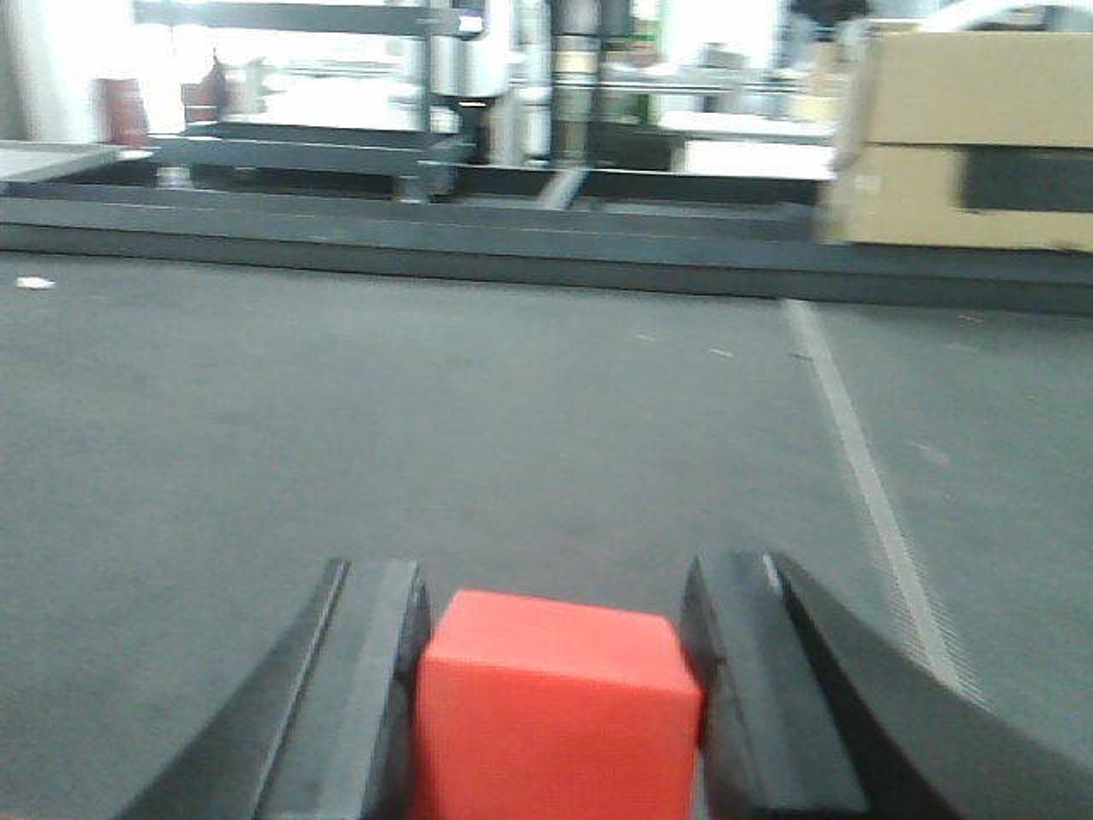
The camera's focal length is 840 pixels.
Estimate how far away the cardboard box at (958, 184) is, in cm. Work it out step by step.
Physical span: about 11.1 cm
Edges: (957, 246), (960, 149)
Span in the image = sqrt((960 - 957)^2 + (246 - 149)^2) = 97 px
Depth = focal length * physical span / span in the image = 840 * 11.1 / 97 = 96.1 cm
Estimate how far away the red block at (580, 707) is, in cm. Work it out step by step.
Physical span: about 3.1 cm
Edges: (417, 705), (699, 709)
Span in the image = sqrt((699 - 417)^2 + (709 - 705)^2) = 282 px
Depth = focal length * physical span / span in the image = 840 * 3.1 / 282 = 9.2 cm
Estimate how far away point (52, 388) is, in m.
0.826
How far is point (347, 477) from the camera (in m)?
0.685
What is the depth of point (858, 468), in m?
0.708
